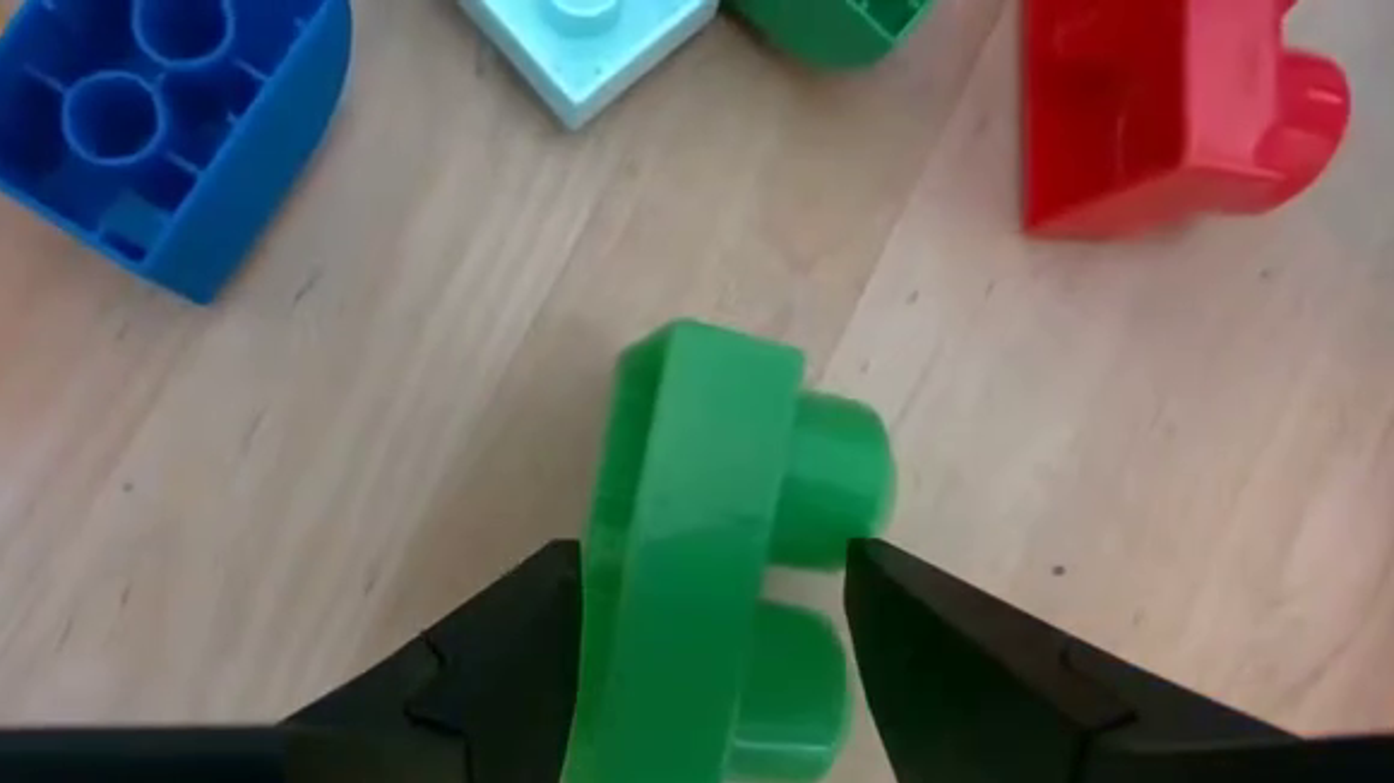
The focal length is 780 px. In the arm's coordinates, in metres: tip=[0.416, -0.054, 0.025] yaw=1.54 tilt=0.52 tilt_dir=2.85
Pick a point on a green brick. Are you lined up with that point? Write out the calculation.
Green brick: at (695, 565)
Spot straight below the gripper: (713, 568)
Gap right in the image: about -0.005 m
Gap up in the image: about 0.001 m
Image right, in the arm's axes = (cos(yaw), sin(yaw)) = (cos(1.54), sin(1.54)) = (0.031, 1.000)
Image up, in the arm's axes = (-sin(yaw), cos(yaw)) = (-1.000, 0.031)
Move = gap right * image right + gap up * image up = -0.005 * (0.031, 1.000) + 0.001 * (-1.000, 0.031) = (-0.001, -0.005) m
Goal = tip + move = (0.416, -0.054) + (-0.001, -0.005) = (0.415, -0.059) m
Length of the move = sqrt((-0.001)^2 + (-0.005)^2) = 0.005 m
Lined up (within 0.02 m)? 0.005 < 0.02, so yes
